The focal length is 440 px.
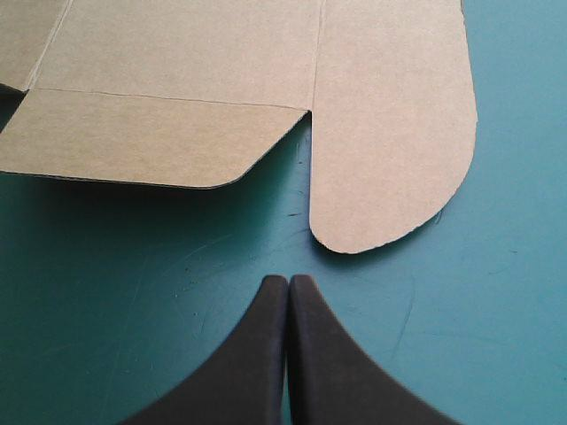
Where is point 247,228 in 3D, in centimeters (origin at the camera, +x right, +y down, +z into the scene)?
(-1.9, 2.0, 23.8)

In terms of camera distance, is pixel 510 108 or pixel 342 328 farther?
pixel 510 108

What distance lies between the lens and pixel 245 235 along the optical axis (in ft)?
0.776

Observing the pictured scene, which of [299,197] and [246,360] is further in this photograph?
[299,197]

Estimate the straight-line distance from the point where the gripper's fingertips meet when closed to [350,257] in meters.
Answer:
0.110

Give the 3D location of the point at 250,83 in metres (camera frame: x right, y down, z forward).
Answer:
(-0.021, -0.069, 0.279)

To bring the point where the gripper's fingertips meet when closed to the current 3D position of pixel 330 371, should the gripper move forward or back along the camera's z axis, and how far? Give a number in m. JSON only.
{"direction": "back", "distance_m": 0.048}

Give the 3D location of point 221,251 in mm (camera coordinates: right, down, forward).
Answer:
(-33, 32, 234)

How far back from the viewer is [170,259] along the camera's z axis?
233 mm

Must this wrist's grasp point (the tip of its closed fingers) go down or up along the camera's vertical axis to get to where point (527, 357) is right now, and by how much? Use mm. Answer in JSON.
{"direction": "down", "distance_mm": 44}

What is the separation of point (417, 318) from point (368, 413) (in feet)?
0.530

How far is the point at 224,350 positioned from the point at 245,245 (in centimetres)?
15.3

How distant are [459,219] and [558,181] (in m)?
0.060

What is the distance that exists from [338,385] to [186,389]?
24mm

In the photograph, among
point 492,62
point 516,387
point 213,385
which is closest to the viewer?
point 213,385

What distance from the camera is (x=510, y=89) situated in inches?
10.74

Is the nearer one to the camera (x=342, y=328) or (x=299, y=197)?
(x=342, y=328)

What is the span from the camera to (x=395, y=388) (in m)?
0.070

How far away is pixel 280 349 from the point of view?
8.5 cm

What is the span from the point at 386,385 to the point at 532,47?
0.951ft

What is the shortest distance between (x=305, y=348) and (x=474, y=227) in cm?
17.5

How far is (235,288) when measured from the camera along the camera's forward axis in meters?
0.225

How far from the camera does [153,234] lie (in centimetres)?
24.0

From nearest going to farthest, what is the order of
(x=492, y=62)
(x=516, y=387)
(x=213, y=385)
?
1. (x=213, y=385)
2. (x=516, y=387)
3. (x=492, y=62)

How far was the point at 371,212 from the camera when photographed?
0.232 meters

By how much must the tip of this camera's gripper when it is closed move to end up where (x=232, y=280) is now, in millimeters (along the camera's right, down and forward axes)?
(-27, 14, 104)

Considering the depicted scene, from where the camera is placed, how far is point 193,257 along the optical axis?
0.233 m
